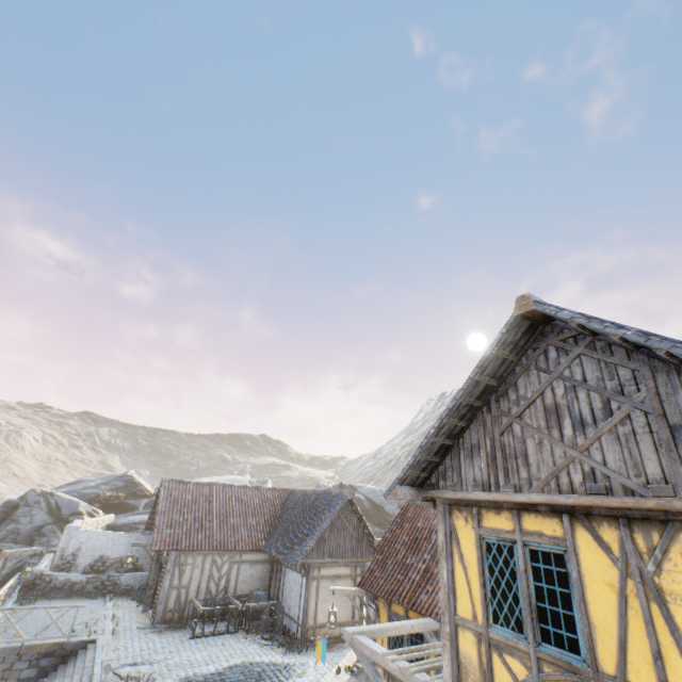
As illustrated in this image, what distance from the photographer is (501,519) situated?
579 centimetres

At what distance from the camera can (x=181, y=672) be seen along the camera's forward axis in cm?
1157

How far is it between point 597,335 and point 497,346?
4.50 ft

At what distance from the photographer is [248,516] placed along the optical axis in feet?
64.5

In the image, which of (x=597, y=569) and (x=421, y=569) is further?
(x=421, y=569)

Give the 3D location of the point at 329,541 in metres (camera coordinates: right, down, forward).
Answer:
(-0.53, 9.54, 16.20)

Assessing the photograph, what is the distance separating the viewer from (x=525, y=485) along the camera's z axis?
5348 mm

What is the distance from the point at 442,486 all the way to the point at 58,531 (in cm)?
3205

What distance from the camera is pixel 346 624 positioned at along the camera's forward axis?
50.4 feet

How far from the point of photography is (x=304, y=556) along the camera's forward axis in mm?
15336

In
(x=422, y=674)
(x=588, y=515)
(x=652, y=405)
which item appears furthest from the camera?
(x=422, y=674)

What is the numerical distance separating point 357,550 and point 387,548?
473 cm

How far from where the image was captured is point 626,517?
438 centimetres

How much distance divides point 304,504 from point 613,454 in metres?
17.7

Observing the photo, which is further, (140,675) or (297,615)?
(297,615)

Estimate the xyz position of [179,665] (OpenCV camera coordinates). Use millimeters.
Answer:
(-5700, 11456, 12039)

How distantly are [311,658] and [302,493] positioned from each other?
8.22 meters

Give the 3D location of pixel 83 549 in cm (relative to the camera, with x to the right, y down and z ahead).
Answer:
(-1475, 1194, 1955)

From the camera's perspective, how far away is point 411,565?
1157 centimetres

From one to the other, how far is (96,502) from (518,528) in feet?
127

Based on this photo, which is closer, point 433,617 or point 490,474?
point 490,474

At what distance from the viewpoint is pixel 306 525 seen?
17.1m

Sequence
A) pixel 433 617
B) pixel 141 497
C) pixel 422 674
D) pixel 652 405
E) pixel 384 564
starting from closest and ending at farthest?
pixel 652 405 → pixel 422 674 → pixel 433 617 → pixel 384 564 → pixel 141 497
